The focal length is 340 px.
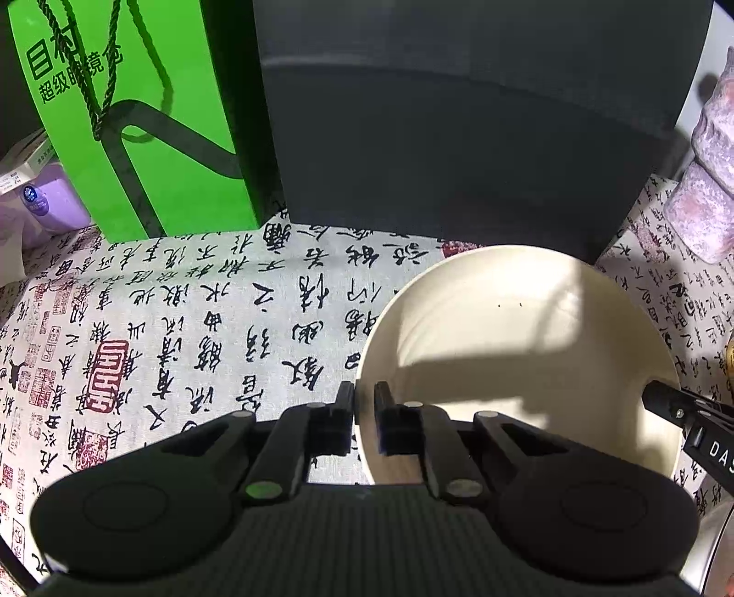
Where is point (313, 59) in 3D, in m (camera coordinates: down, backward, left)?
(-0.136, -0.153, 0.029)

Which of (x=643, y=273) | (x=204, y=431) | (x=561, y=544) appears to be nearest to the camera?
(x=561, y=544)

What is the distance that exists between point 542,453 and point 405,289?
0.423 feet

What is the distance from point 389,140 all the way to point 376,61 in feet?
0.170

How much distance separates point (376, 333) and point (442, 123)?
12.5 cm

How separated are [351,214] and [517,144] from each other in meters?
0.128

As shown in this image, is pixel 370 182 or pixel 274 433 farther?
pixel 370 182

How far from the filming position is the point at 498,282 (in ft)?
0.688

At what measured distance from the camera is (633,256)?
24.3 centimetres

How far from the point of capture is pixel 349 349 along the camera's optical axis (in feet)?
0.679

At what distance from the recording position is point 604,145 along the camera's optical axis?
154 mm

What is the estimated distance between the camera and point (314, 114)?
18.3 cm

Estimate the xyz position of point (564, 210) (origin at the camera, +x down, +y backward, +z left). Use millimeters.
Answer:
(-67, -204, -139)

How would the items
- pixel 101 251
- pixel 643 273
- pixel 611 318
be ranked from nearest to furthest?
pixel 611 318 → pixel 643 273 → pixel 101 251

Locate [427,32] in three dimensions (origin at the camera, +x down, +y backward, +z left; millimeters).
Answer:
(-139, -132, -32)

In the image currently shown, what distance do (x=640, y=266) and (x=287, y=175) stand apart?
314mm

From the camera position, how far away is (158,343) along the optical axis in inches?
8.29

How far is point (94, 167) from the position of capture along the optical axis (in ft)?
0.646

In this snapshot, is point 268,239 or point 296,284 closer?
point 296,284

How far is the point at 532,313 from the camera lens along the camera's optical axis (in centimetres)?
20.9

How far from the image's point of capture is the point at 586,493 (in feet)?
0.169

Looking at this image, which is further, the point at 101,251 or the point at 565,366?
the point at 101,251

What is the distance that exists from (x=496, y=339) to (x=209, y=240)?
0.758 feet
